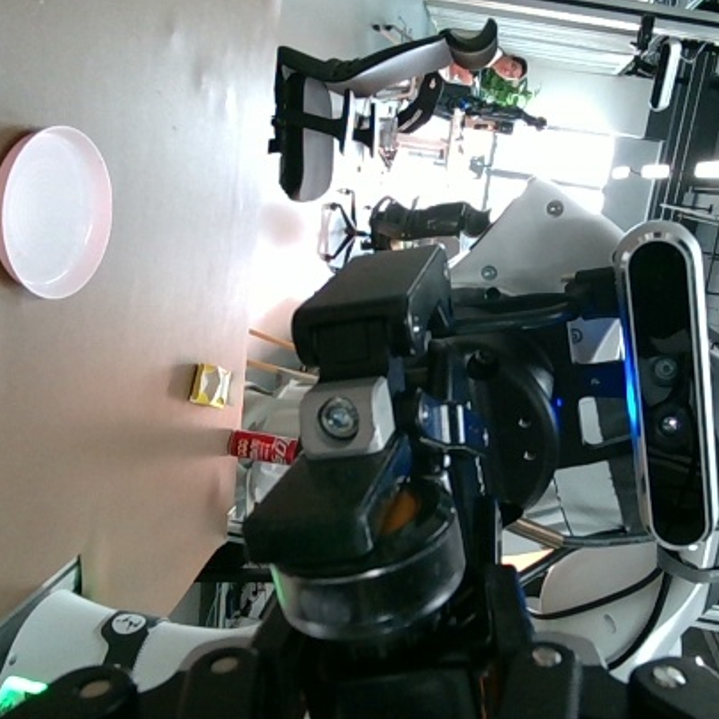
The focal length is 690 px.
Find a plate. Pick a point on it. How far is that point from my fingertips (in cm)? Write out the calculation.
Where the fingertips would meet: at (404, 603), depth ~ 16.4 cm
Plate: at (54, 183), depth ~ 73.6 cm
Forward = object depth - fingertip depth = 73.6 - 16.4 = 57.2 cm
Right of the fingertips ~ -41.4 cm
Down from the fingertips ~ -23.4 cm
Straight-line distance = sqrt(forward**2 + right**2 + down**2) = sqrt(57.2**2 + (-41.4)**2 + (-23.4)**2) = 74.4 cm
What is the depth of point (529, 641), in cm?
12.3
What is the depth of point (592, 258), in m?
0.251
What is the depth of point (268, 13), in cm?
131.6
